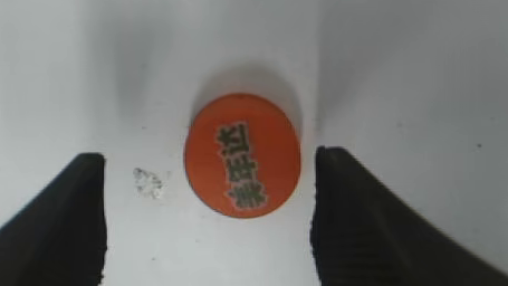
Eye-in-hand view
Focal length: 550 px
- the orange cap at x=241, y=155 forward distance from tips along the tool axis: 1.0 centimetres
